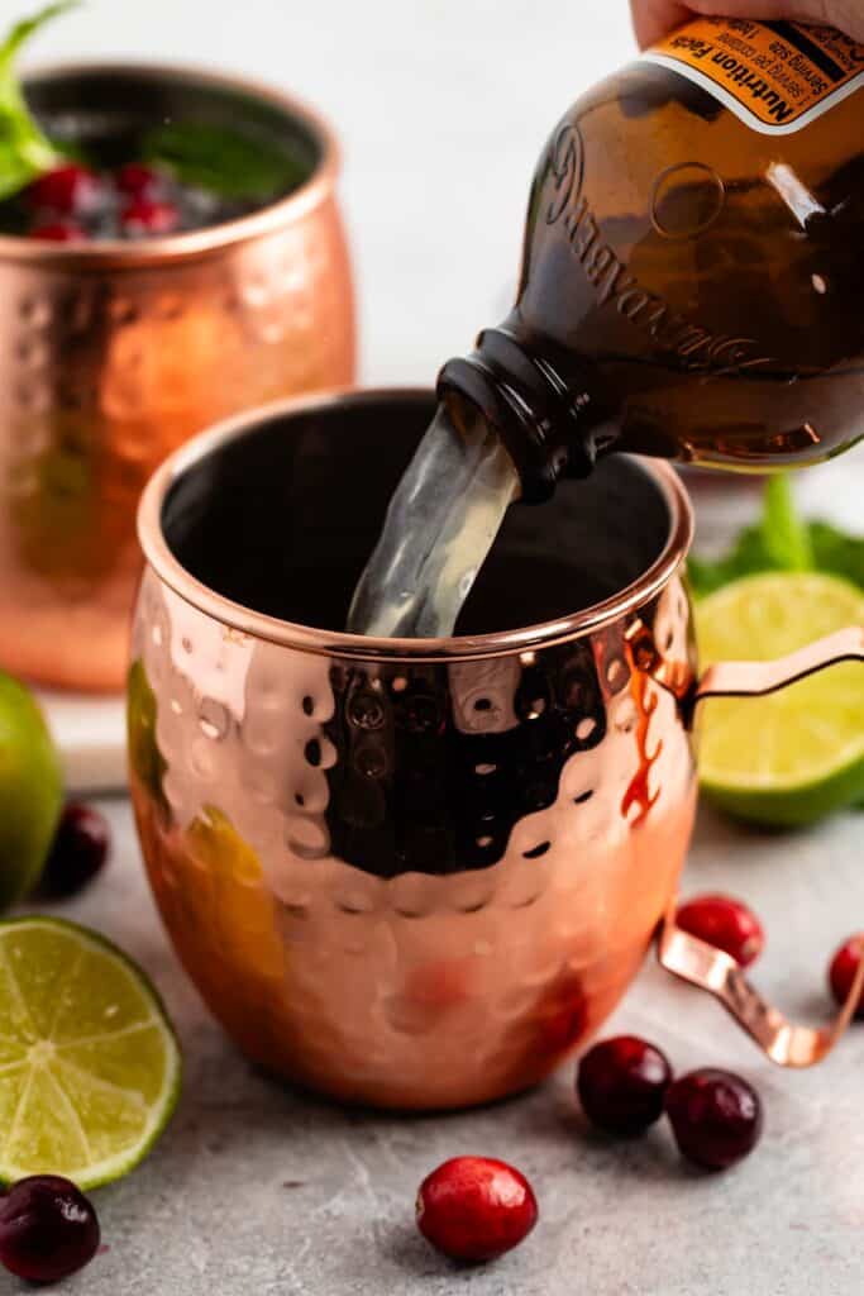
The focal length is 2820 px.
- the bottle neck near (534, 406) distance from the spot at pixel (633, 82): 5.0 centimetres
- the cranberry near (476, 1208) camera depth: 43.3 centimetres
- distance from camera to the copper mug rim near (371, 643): 41.0 centimetres
